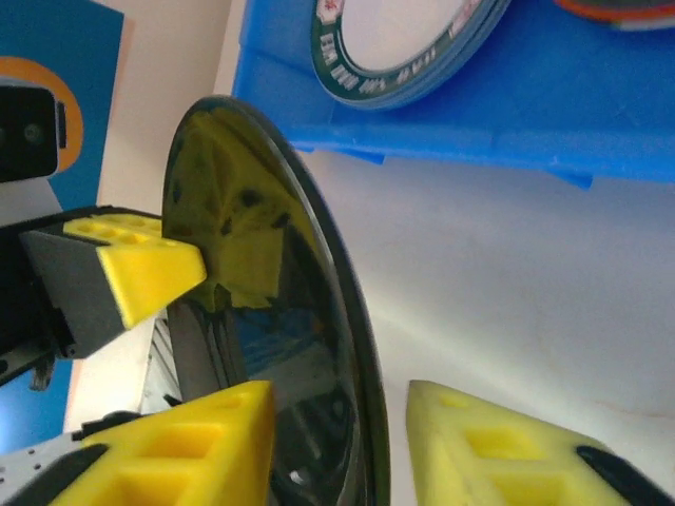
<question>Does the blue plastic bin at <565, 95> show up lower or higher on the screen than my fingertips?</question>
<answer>higher</answer>
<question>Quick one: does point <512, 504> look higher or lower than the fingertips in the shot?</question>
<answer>lower</answer>
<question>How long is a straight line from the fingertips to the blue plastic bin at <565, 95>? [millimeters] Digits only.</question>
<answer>209</answer>
